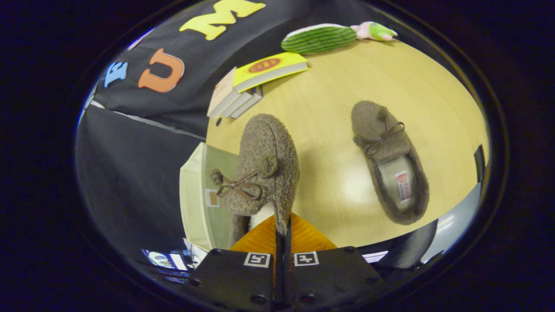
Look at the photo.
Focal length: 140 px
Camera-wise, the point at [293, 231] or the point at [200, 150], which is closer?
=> point at [293, 231]
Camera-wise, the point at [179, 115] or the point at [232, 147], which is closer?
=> point at [232, 147]
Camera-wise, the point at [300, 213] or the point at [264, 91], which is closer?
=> point at [300, 213]
